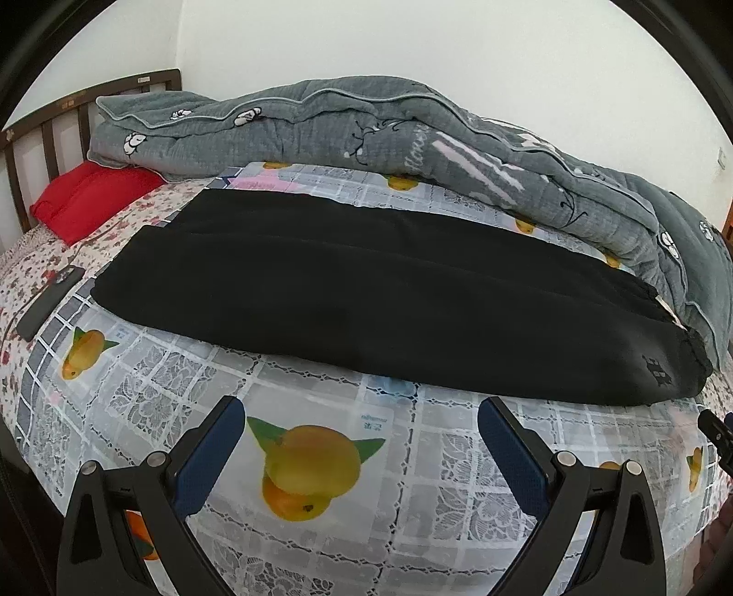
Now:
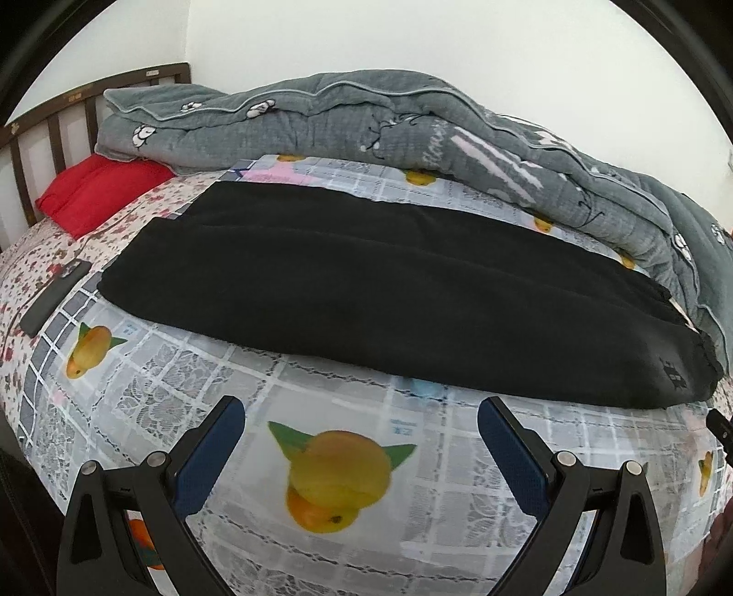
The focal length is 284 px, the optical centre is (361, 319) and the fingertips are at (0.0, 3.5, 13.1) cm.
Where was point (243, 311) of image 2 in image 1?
[226, 315]
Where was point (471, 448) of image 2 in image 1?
[441, 443]
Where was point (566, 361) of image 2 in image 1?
[543, 360]
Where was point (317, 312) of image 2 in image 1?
[296, 315]
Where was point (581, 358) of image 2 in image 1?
[558, 357]
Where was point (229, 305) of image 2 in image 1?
[214, 309]
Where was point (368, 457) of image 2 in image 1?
[339, 450]
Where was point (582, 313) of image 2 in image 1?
[560, 312]
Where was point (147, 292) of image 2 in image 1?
[138, 297]
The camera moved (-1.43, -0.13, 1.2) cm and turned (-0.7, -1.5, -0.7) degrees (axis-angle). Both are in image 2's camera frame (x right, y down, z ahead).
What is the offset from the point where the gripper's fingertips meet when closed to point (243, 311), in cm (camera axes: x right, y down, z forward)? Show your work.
In image 1: (226, 315)
Lens distortion: small
Corrected for the turn = (226, 315) rotated by (0.7, 1.5, 0.7) degrees = (235, 310)
Shift in x = 235 − 243 = -8 px, too small to triangulate
Depth ≈ 21.0 cm
Right of the camera ≈ -9.3 cm
Down from the camera ≈ -0.6 cm
From the fingertips = (right, down, depth) − fingertips = (-9.3, -0.6, 21.0) − (0.0, 3.5, 13.1) = (-9.3, -4.1, 7.9) cm
Is that point where the fingertips would close? no
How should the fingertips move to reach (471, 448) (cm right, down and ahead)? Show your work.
In image 1: (441, 443)
Lens distortion: too large to triangulate
Depth ≈ 15.7 cm
Right of the camera ≈ 7.0 cm
Down from the camera ≈ 8.2 cm
From the fingertips = (right, down, depth) − fingertips = (7.0, 8.2, 15.7) − (0.0, 3.5, 13.1) = (7.0, 4.7, 2.6) cm
Is that point where the fingertips would close? no
